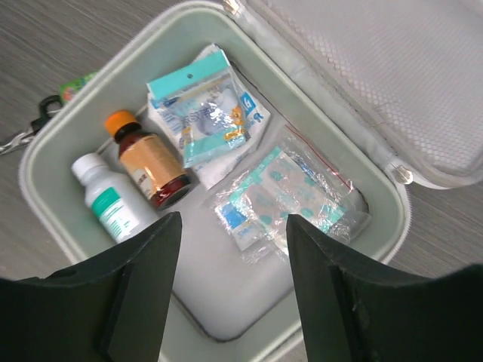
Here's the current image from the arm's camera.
Q1. How far is the orange cap located at x=120, y=121 in front of your fingers, counting only the direction they point?
A1. Approximately 0.143 metres

Q2. Where's the orange cap located at x=120, y=121 relative to the claw, left or right?
A2. Left

Q3. Should the end effector go left or right so it's aligned with the green label located at x=109, y=199?
A3. Left

Q4. If we only count the gripper's forward direction, how far is the green label located at x=109, y=199 from the fingertips?
A4. Approximately 0.078 metres

